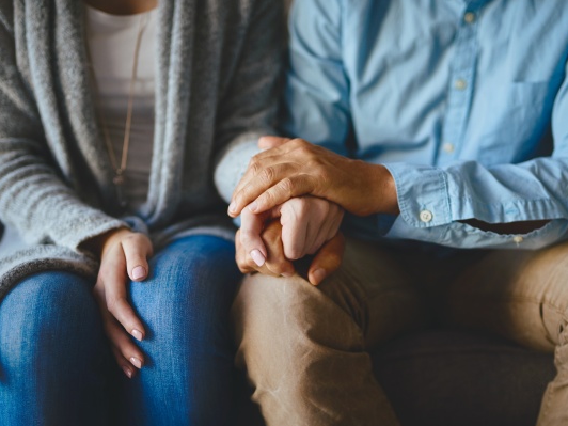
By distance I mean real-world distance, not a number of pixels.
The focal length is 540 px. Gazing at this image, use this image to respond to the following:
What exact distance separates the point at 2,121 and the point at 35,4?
0.19m

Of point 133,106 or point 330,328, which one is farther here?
point 133,106

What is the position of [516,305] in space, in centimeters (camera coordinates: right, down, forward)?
(34, 13, 76)

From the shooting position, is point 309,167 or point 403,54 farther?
point 403,54

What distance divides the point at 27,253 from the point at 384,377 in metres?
0.54

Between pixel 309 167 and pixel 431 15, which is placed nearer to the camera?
pixel 309 167

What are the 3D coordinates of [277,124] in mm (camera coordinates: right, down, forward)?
(-12, -165, 1003)

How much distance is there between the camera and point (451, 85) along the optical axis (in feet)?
2.82

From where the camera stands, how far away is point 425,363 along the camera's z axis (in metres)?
0.77

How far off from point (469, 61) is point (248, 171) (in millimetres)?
406

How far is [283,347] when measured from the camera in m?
0.64

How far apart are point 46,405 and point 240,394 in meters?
0.24

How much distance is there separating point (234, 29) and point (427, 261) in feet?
1.68

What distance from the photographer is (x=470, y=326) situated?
0.84m

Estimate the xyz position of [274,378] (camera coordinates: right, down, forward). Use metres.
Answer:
(-0.01, 0.20, 0.64)

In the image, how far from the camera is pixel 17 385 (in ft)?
2.09

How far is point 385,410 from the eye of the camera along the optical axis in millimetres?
675

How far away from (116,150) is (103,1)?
25 cm

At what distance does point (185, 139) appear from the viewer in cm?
92

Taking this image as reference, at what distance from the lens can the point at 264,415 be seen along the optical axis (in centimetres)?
67

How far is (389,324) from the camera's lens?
795 millimetres
